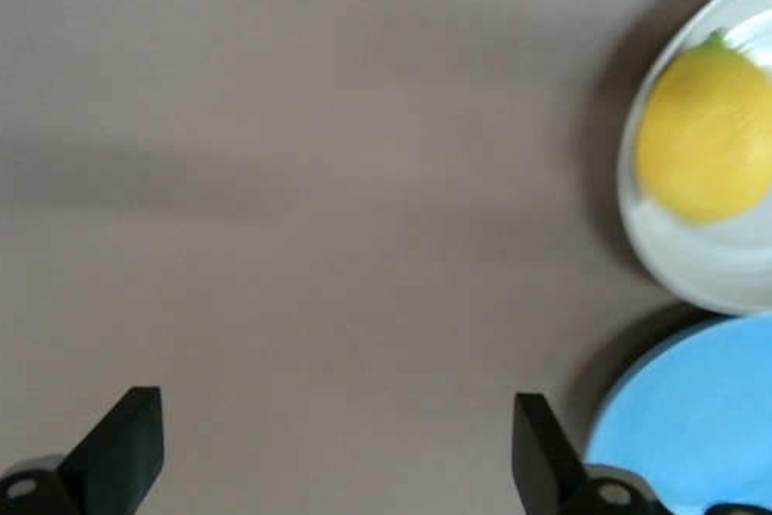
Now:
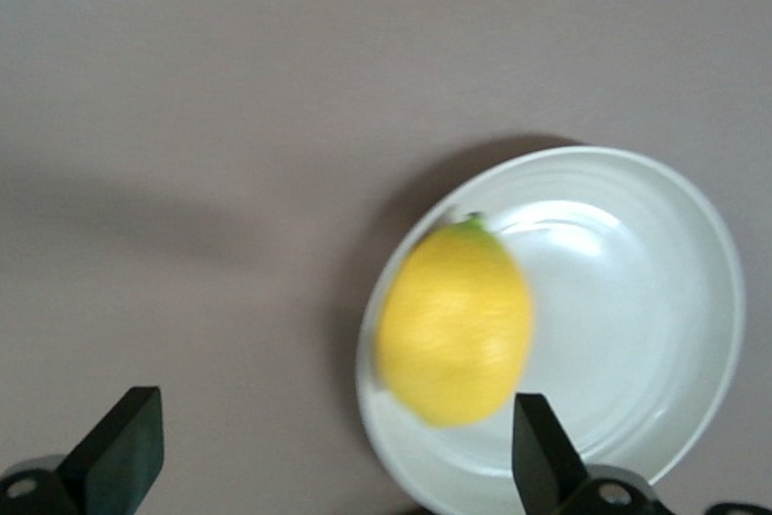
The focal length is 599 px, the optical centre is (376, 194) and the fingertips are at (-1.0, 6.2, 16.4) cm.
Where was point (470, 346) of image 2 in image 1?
[731, 148]
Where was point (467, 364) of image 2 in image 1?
[728, 165]
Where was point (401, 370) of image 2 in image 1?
[666, 180]
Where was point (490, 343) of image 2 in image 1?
[750, 143]
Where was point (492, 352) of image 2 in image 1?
[752, 151]
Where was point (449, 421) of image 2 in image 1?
[712, 219]
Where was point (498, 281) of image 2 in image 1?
[750, 88]
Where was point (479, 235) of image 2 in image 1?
[723, 51]
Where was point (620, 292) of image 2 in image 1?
out of view
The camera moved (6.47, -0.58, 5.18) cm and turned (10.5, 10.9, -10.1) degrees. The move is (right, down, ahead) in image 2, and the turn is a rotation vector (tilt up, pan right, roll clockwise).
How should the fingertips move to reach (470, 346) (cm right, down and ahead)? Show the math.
In image 1: (731, 148)
Lens distortion: small
With the camera's turn undone = (731, 148) rotated by (-10.5, -10.9, 10.1) degrees = (587, 306)
Shift in x = 587 - 470 = 117 px
Pixels from centre = 587 - 376 = 211 px
Depth = (focal length * move right - pixels from centre * move ahead) / shift = (599 * 6.47 - 211 * 5.18) / 117 = (3875.53 - 1092.98) / 117 = 2782.55 / 117 = 23.8 cm
Right of the camera = (x - centre x) * depth / focal length = (470 - 376) * 23.8 / 599 = 3.7 cm
Down from the camera = (y - centre y) * depth / focal length = (346 - 194) * 23.8 / 599 = 6.0 cm
From the fingertips = (right, down, depth) - fingertips = (3.7, 6.0, 23.8) - (-1.0, 6.2, 16.4) = (4.7, -0.2, 7.4) cm
If I closed now, would that point be between the fingertips? no
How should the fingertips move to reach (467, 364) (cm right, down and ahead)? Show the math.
In image 1: (728, 165)
Lens distortion: small
With the camera's turn undone = (728, 165) rotated by (-10.5, -10.9, 10.1) degrees = (583, 321)
Shift in x = 583 - 467 = 116 px
Pixels from centre = 583 - 376 = 207 px
Depth = (focal length * move right - pixels from centre * move ahead) / shift = (599 * 6.47 - 207 * 5.18) / 116 = (3875.53 - 1072.26) / 116 = 2803.27 / 116 = 24.2 cm
Right of the camera = (x - centre x) * depth / focal length = (467 - 376) * 24.2 / 599 = 3.7 cm
Down from the camera = (y - centre y) * depth / focal length = (364 - 194) * 24.2 / 599 = 6.9 cm
From the fingertips = (right, down, depth) - fingertips = (3.7, 6.9, 24.2) - (-1.0, 6.2, 16.4) = (4.7, 0.7, 7.8) cm
If I closed now, would that point be between the fingertips? no
